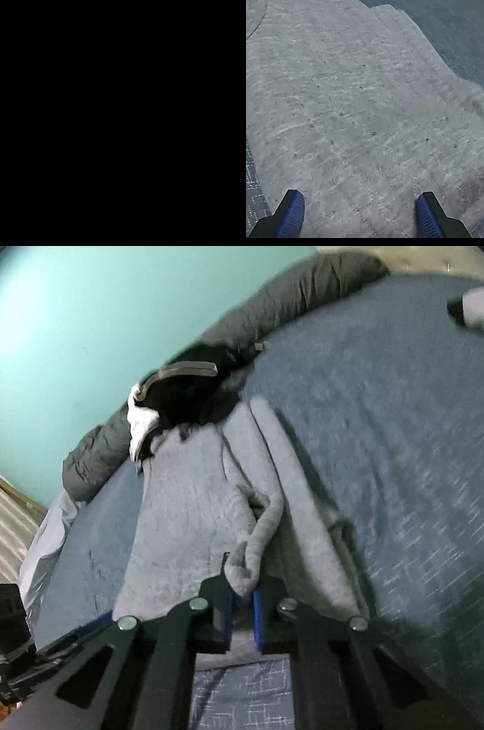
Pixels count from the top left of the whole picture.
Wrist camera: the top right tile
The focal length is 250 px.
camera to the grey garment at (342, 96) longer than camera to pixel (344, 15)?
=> no
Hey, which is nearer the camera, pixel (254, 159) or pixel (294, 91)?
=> pixel (254, 159)
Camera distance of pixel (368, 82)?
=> 0.205m
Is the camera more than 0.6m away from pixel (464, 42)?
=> no
